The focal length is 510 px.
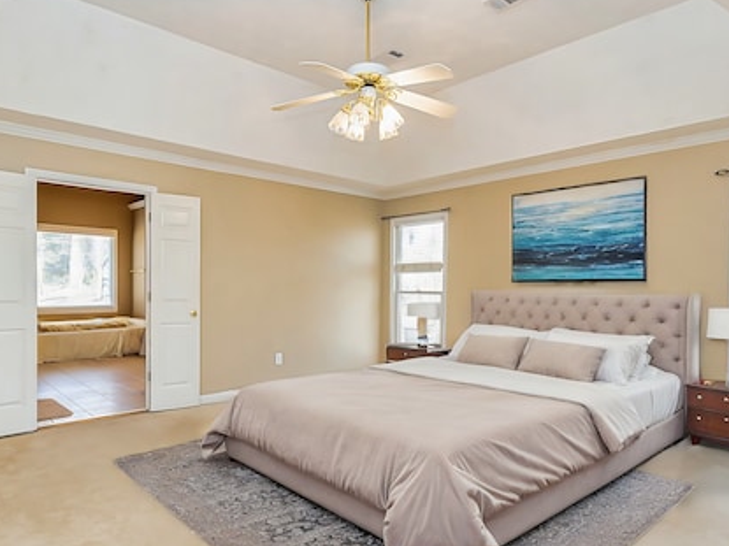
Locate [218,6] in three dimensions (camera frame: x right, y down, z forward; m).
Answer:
(-1.02, -1.84, 3.55)

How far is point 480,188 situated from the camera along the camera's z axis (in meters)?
6.06

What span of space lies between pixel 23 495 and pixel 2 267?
1.95m

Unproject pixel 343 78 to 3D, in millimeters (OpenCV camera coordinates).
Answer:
(-129, -1090, 2928)

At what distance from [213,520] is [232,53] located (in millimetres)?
3571

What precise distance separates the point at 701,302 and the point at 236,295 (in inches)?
171

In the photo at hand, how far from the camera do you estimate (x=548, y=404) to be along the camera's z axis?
10.1ft

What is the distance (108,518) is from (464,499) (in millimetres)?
1929

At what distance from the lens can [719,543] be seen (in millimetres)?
2640

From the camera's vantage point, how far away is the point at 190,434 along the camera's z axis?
13.7 ft

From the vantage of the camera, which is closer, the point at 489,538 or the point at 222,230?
the point at 489,538

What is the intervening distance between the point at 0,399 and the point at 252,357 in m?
2.43

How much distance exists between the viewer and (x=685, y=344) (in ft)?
14.6

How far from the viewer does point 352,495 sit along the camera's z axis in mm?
2595

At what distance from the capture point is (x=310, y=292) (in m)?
6.27

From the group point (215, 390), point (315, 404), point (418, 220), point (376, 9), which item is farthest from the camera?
point (418, 220)

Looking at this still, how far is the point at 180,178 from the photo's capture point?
5.11 metres

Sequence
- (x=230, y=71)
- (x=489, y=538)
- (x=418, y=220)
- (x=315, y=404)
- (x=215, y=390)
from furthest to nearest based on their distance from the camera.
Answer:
(x=418, y=220)
(x=215, y=390)
(x=230, y=71)
(x=315, y=404)
(x=489, y=538)

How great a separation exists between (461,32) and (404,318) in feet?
12.7

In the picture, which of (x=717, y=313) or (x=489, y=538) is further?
(x=717, y=313)

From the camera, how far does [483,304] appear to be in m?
5.79

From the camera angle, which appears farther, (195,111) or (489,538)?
(195,111)

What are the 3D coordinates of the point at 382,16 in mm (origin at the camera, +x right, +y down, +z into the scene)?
(109, -1804, 3720)
